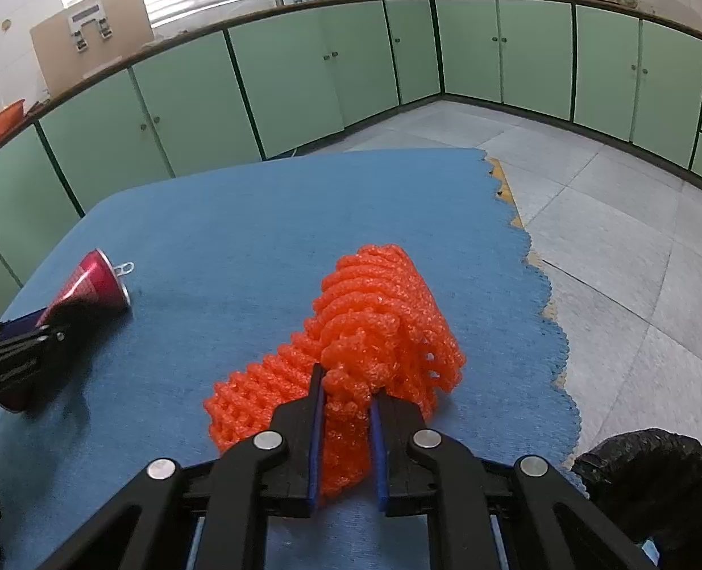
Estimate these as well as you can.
From the lens, the spot at (509, 155) is about 137.2 cm away.
Weighing the spot at (307, 421) against the spot at (381, 146) for camera distance, the nearer is the spot at (307, 421).
When the spot at (89, 477) and the spot at (90, 61) are compared by distance to the camera, the closer is the spot at (89, 477).
Measured point to point, the spot at (89, 477) and the spot at (90, 61) are 167.4 cm apart.
The spot at (372, 2) and the spot at (607, 74) differ in depth, and the closer of them is the spot at (607, 74).
